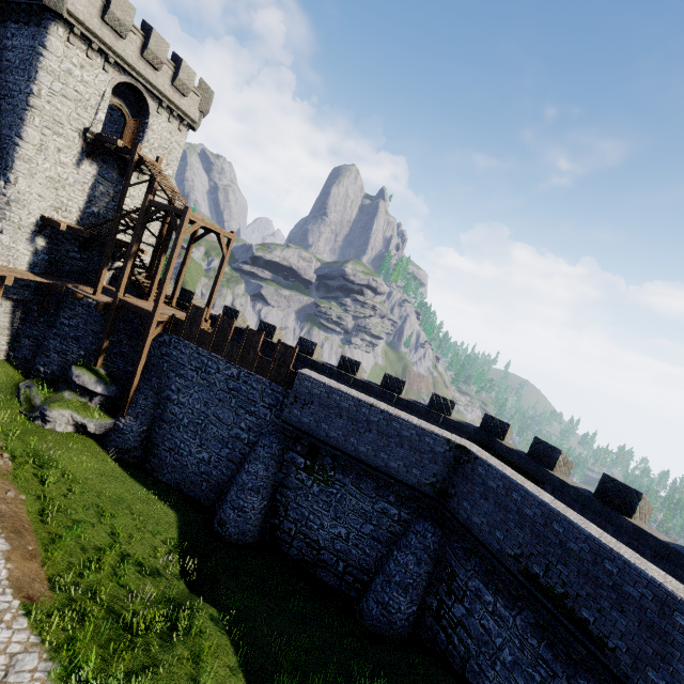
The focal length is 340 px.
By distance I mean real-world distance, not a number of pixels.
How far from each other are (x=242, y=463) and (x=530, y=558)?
43.8 feet

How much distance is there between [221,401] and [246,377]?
202 cm

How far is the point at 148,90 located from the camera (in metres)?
23.6

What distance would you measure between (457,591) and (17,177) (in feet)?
99.1

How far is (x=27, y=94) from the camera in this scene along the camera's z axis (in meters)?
18.8

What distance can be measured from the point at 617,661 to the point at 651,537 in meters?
4.85

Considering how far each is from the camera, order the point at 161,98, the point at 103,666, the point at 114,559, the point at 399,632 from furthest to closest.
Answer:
the point at 161,98
the point at 399,632
the point at 114,559
the point at 103,666

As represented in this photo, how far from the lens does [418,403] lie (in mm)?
19125

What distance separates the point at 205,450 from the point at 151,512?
372 cm

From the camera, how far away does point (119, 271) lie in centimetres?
2658

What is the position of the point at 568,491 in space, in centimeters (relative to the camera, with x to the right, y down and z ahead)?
(925, 610, 1400)

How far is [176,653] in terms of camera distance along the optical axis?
9547mm

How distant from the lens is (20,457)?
48.4 ft

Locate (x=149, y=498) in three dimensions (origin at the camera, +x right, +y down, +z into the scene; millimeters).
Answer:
(-9554, 7754, 16938)

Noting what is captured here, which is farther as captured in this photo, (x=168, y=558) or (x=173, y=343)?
(x=173, y=343)

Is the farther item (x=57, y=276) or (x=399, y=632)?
(x=57, y=276)

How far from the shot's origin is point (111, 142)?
2102 cm

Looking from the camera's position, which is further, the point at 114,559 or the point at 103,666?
the point at 114,559

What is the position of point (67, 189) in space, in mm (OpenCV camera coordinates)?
(-17321, -9623, 21609)

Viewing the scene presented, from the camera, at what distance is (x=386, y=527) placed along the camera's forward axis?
15.6 m

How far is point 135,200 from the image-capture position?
25.7 m

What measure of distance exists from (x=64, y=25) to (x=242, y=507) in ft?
90.0

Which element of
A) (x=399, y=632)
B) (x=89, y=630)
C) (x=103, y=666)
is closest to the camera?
(x=103, y=666)
